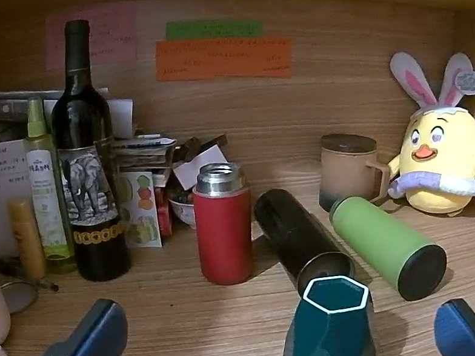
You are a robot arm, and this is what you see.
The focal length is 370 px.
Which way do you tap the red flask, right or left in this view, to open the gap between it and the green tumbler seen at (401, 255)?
left
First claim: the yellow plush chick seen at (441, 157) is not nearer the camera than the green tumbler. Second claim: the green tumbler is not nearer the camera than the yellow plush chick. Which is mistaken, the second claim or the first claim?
the second claim
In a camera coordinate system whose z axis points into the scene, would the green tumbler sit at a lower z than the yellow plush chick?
yes
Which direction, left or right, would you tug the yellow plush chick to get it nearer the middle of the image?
left
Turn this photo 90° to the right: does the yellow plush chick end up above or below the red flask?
below
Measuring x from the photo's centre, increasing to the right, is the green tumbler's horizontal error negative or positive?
positive
